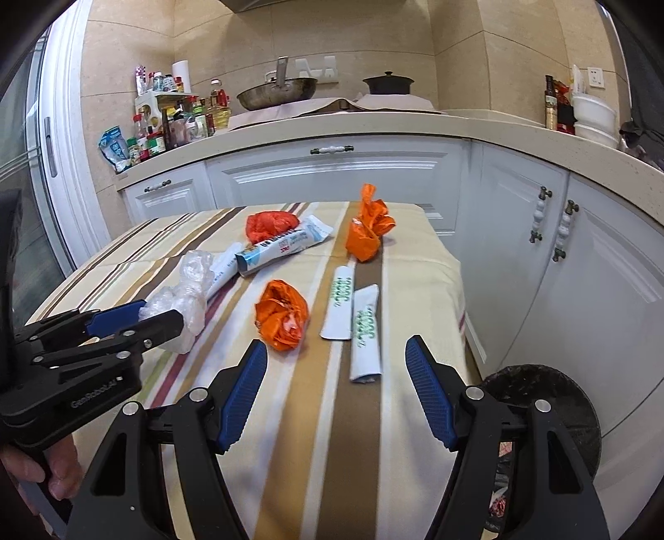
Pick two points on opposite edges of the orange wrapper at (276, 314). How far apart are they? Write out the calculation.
Real size ≈ 4.1 cm
Edge pixels: (256, 303), (305, 330)
Apparent size = √((305 − 256)² + (330 − 303)²) = 56 px
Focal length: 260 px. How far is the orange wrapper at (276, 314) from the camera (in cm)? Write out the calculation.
Depth = focal length × real size / apparent size = 260 × 4.1 / 56 = 19.0 cm
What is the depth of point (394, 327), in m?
0.196
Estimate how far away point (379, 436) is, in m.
0.125
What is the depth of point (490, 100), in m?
0.561
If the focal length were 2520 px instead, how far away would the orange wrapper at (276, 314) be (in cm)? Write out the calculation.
Depth = focal length × real size / apparent size = 2520 × 4.1 / 56 = 184.5 cm
